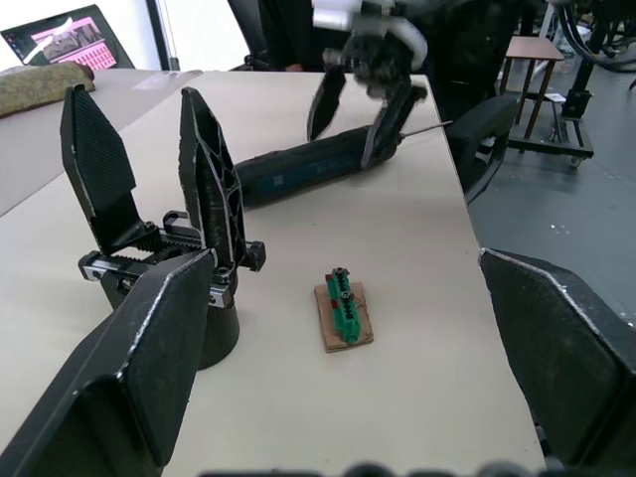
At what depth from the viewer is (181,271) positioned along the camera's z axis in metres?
0.080

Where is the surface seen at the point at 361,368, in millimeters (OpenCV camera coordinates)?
(23, 68, 203)

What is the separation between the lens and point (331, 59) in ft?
1.136

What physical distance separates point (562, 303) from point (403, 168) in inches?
12.84

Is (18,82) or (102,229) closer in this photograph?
(102,229)

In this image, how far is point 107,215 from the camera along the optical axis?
17.4 centimetres

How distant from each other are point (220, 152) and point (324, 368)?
0.120 m

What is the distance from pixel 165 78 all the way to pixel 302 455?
0.677 metres

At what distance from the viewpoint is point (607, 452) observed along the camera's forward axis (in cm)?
6.2

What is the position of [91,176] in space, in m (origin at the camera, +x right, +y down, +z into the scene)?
(-0.092, -0.025, 0.161)

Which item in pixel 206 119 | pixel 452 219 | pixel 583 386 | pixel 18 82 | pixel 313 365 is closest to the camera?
pixel 583 386

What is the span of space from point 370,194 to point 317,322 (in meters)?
0.151

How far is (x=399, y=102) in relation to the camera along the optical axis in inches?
13.05

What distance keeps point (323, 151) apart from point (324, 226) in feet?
0.246

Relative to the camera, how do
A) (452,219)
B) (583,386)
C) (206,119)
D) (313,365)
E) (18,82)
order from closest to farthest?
(583,386)
(206,119)
(313,365)
(452,219)
(18,82)

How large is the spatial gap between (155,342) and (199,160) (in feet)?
0.306

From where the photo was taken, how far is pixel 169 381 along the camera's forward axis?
7.1 cm

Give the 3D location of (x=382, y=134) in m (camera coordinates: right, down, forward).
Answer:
(0.057, -0.088, 0.338)

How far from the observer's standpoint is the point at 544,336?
0.074 meters

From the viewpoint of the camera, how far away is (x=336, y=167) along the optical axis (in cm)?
35.0

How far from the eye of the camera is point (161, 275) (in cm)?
7.6

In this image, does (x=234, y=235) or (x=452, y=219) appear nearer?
(x=234, y=235)

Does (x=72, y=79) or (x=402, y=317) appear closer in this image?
(x=402, y=317)
